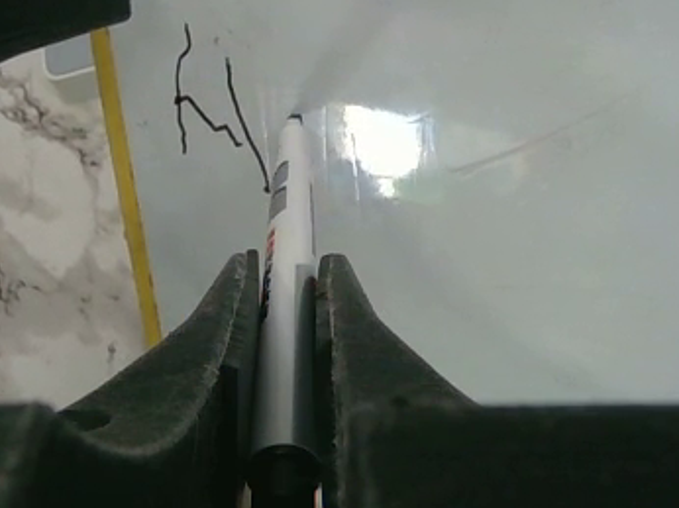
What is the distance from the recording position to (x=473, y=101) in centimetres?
20.5

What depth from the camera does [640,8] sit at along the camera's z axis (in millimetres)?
184

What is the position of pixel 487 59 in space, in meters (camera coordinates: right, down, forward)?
(0.039, -0.051, 0.198)

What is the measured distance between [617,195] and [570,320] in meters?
0.045

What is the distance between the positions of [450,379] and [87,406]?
19.0 centimetres

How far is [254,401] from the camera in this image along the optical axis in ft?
0.349

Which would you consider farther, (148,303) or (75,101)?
(75,101)

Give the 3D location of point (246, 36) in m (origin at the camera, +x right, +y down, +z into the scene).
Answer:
(-0.026, -0.059, 0.205)

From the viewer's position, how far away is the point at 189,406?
80mm

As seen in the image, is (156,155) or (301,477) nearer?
(301,477)

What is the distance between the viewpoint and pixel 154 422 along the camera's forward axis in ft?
0.244

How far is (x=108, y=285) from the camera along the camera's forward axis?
0.355m

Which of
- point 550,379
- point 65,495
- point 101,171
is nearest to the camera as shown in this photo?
point 65,495

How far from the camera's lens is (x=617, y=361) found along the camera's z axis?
9.59 inches

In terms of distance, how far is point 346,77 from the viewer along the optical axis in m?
0.207

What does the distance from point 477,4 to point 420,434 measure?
0.570 feet

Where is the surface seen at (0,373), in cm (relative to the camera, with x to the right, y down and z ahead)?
(-15.1, 5.3, 34.5)

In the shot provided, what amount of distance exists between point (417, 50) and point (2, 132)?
0.278 metres

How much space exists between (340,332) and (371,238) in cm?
13.1

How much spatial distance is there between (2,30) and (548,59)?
130 mm

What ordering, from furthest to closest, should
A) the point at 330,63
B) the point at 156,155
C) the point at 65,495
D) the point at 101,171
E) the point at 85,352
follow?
the point at 101,171 → the point at 85,352 → the point at 156,155 → the point at 330,63 → the point at 65,495

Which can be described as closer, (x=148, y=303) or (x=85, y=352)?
(x=148, y=303)

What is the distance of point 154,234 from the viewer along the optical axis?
0.813 feet
